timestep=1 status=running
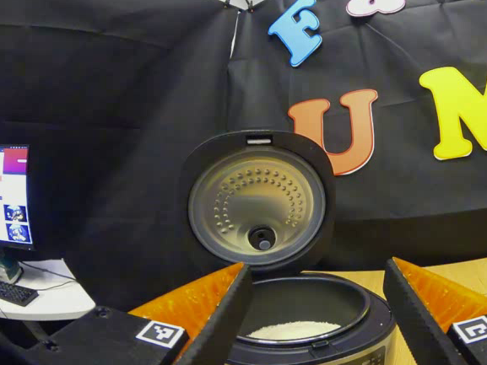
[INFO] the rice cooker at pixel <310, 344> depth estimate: 19 centimeters
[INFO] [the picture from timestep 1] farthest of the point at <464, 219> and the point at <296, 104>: the point at <296, 104>
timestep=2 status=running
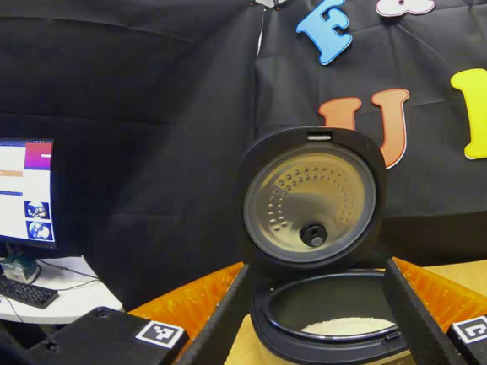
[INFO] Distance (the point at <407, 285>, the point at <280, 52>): 110 centimeters
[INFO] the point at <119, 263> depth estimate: 81 centimeters
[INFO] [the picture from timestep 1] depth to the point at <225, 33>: 103 centimeters
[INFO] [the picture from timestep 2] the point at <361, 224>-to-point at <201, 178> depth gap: 56 centimeters
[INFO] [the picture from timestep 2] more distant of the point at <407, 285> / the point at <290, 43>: the point at <290, 43>
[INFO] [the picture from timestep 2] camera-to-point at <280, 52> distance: 97 centimeters
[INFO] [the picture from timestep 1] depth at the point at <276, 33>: 91 centimeters
